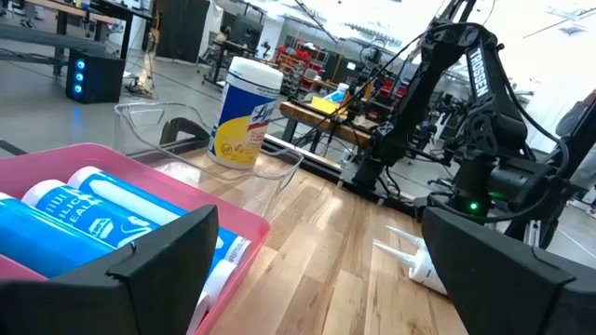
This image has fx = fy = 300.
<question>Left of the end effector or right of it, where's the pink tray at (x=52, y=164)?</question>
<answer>left</answer>
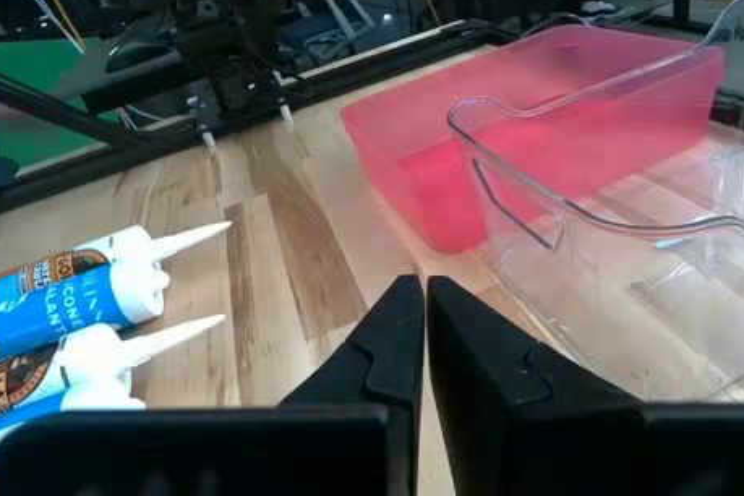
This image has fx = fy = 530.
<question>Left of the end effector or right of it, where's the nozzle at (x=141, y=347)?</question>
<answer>left</answer>
